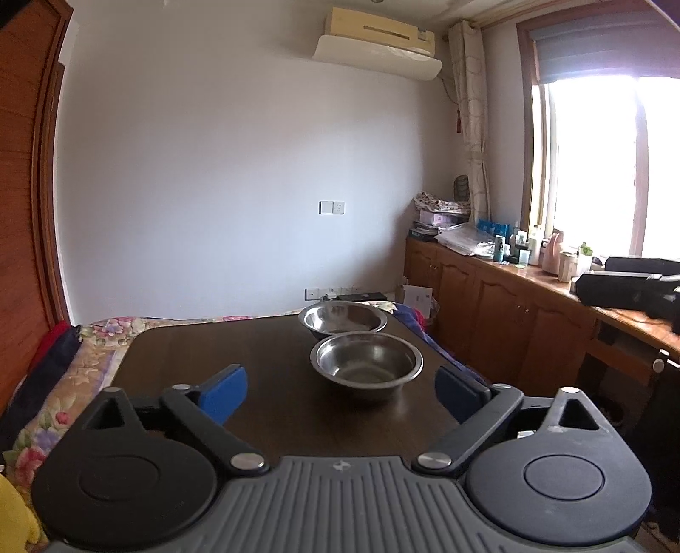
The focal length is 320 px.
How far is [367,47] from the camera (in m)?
1.464

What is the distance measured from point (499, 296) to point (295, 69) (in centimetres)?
179.1

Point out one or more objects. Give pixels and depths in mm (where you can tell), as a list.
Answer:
- dark wooden table (204, 357): 413 mm
- low wooden sideboard (502, 306): 1430 mm
- bright window (616, 166)

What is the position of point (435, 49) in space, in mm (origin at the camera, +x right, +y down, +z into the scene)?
(681, -1799, 1724)

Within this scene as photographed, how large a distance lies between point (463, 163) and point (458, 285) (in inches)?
39.76

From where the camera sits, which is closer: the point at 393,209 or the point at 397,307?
the point at 397,307

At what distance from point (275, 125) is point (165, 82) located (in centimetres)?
78.6

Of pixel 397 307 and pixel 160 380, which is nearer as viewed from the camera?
pixel 160 380

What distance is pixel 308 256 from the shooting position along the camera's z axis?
2.035 metres

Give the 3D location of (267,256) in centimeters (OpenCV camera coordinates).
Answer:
(-47.7, -24.0, 194.5)

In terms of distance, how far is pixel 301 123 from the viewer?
173.8 centimetres

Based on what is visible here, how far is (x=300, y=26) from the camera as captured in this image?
148.3 centimetres

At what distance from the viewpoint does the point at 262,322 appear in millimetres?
525

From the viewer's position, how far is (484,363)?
156.6 centimetres

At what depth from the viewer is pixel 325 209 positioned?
1971 mm

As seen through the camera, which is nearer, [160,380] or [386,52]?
[160,380]

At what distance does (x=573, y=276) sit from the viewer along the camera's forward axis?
119.7 cm

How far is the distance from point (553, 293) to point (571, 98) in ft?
4.041
